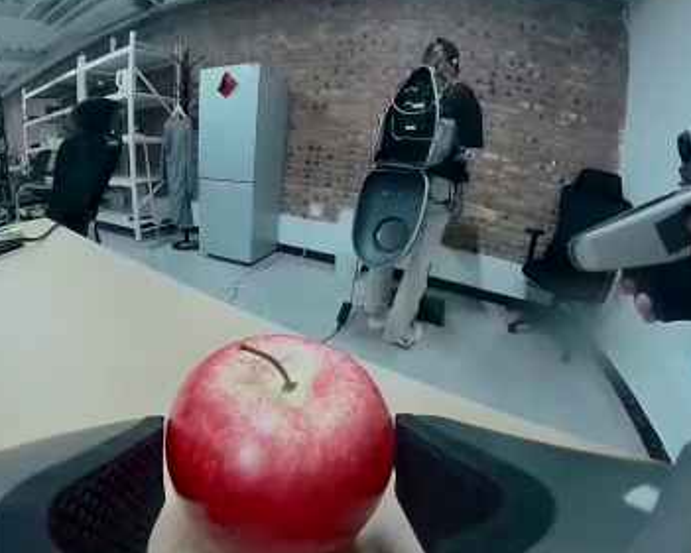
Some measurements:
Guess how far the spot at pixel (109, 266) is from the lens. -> 0.3 meters
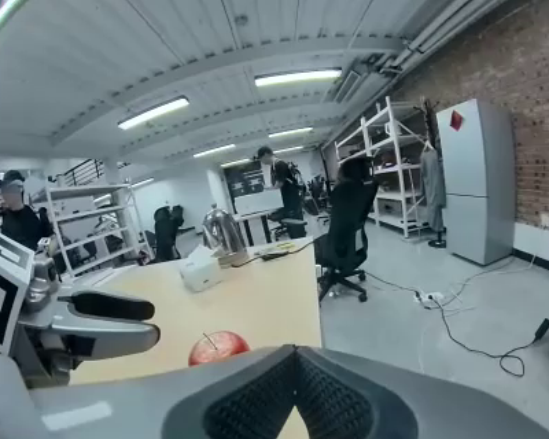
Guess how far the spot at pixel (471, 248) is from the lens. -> 1.4 meters
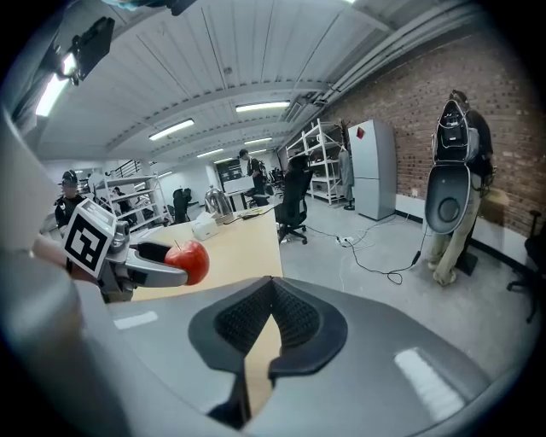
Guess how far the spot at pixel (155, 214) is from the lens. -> 3.3 meters
